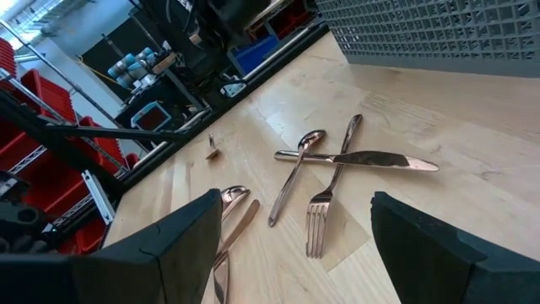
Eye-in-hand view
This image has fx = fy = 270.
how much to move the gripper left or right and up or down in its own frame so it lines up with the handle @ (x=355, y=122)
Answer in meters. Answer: The gripper should go 0.095 meters right and 0.028 meters down.
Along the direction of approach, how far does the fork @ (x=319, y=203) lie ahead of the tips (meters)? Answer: Roughly 0.136 meters.
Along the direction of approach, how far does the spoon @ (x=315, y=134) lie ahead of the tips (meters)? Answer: Roughly 0.263 meters.
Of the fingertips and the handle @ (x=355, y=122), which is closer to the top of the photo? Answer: The handle @ (x=355, y=122) is nearer the top of the photo than the fingertips.
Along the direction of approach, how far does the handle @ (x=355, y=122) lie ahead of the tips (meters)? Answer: Roughly 0.242 meters.
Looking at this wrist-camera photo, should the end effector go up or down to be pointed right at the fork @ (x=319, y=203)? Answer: Direction: down.
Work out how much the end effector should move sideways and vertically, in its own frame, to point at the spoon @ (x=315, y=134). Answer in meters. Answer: Aligning the claw with the spoon @ (x=315, y=134) in the gripper's own frame takes 0.049 meters right and 0.051 meters down.
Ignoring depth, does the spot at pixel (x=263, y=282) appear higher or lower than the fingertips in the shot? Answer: The spot at pixel (x=263, y=282) is lower in the shot.
